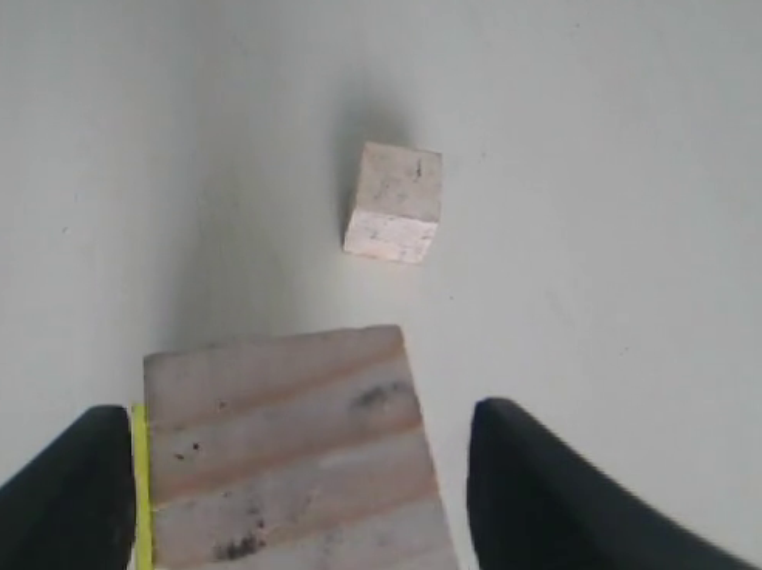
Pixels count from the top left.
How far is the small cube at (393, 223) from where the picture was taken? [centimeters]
Around 34.9 cm
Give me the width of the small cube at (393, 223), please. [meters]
Around 0.039 m
